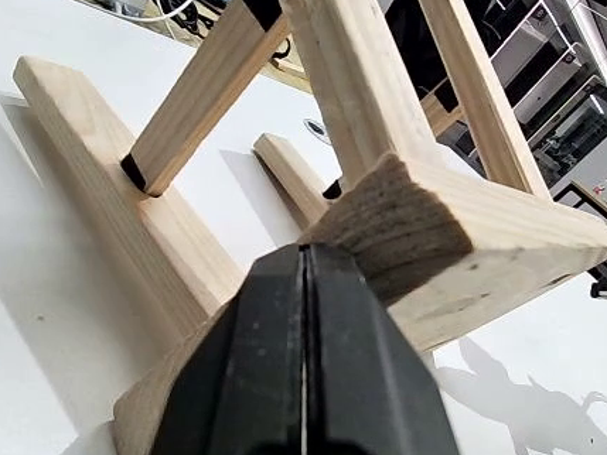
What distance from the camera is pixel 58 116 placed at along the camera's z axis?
0.739 ft

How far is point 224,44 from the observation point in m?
0.17

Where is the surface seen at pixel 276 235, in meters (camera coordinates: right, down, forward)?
(-0.020, 0.006, 0.310)

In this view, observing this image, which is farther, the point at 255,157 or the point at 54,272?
the point at 255,157

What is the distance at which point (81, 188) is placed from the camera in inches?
9.03

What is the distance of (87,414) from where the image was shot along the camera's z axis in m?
0.15

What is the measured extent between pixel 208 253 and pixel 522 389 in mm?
309

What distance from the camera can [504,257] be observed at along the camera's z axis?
0.10m

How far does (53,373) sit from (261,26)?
0.15 meters

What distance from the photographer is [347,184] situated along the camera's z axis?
0.378ft

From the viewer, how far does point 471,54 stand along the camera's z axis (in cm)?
24.7

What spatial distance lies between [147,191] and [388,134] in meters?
0.14

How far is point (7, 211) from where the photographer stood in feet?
0.63

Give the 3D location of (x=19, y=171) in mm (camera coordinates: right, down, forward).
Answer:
(-139, -27, 213)

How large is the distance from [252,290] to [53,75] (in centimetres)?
23.4

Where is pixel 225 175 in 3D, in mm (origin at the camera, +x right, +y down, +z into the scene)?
(-60, -40, 331)

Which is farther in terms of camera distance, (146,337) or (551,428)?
(551,428)

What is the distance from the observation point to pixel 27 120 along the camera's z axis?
0.802 ft

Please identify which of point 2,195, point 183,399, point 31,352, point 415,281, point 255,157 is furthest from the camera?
point 255,157

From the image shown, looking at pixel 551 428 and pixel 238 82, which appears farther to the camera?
pixel 551 428

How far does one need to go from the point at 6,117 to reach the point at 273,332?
244 mm

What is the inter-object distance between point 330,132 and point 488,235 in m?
0.05

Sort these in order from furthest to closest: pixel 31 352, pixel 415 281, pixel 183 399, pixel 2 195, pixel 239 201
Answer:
1. pixel 239 201
2. pixel 2 195
3. pixel 31 352
4. pixel 415 281
5. pixel 183 399
